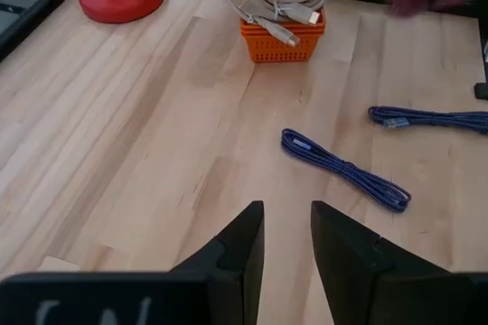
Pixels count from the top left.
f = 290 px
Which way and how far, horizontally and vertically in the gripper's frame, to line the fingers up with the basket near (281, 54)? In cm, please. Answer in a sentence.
It's 1.6 cm right and 6.2 cm up in the gripper's frame.
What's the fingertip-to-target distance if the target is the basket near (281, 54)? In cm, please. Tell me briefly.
36.8 cm.
